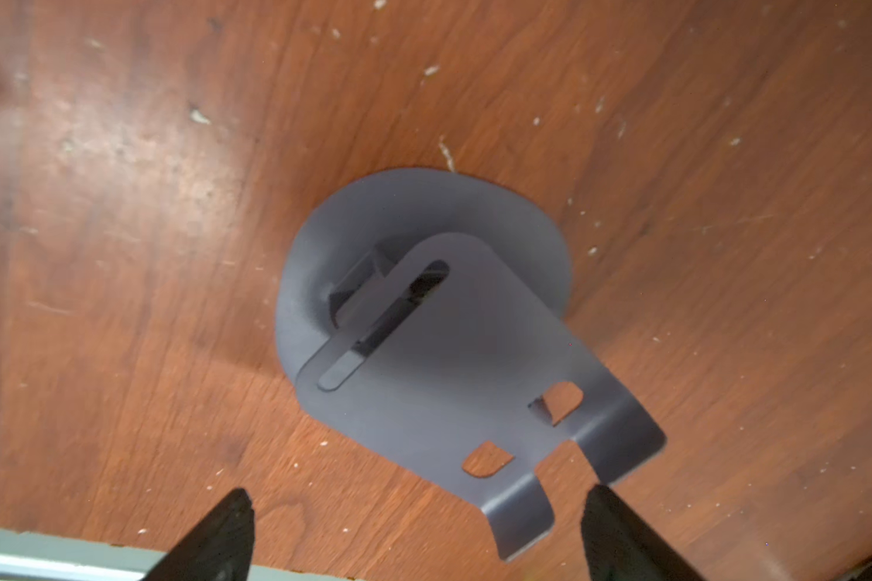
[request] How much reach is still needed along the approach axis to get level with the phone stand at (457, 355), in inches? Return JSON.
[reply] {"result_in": 0.7}
